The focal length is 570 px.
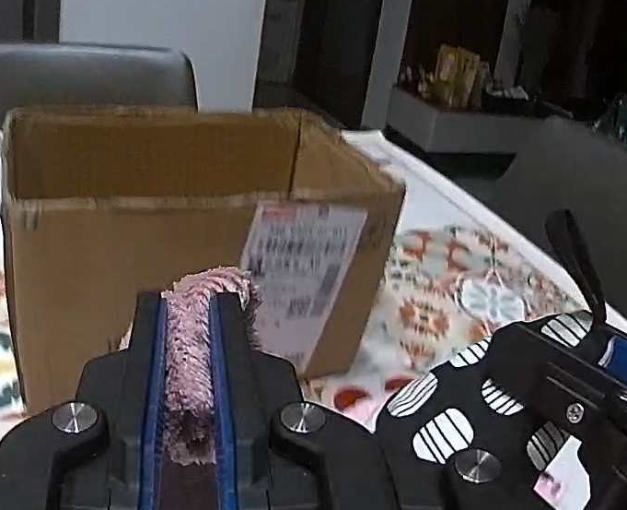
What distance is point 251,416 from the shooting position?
8.7 centimetres

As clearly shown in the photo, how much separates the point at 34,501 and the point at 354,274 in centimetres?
30.5

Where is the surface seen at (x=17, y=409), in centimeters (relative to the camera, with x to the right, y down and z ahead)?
(-18.2, 10.6, 31.7)

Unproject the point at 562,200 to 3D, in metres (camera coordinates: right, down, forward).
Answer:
(0.337, -0.060, 0.708)

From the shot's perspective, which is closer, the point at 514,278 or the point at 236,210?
the point at 236,210

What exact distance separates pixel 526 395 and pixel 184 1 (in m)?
1.516

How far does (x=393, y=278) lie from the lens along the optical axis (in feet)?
1.815

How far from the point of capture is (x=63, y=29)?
4.323ft

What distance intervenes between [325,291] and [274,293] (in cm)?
3.6

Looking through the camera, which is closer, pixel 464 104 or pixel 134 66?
pixel 134 66

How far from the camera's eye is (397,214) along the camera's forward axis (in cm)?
35.2

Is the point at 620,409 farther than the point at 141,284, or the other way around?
the point at 141,284

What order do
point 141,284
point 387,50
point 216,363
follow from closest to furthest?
1. point 216,363
2. point 141,284
3. point 387,50

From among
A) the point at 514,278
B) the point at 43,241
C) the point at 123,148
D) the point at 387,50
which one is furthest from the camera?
the point at 387,50

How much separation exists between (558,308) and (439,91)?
223.1 cm

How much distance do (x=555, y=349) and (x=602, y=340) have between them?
36 millimetres

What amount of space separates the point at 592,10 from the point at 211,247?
11.486ft

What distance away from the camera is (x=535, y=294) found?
57.3 centimetres

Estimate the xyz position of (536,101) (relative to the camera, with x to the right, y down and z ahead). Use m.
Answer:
(1.255, -0.774, 2.873)

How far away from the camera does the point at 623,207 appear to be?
642 millimetres

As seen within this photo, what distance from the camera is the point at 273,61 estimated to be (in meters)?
3.679

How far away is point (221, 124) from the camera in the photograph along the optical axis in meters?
0.417

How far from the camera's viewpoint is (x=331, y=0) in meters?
3.304
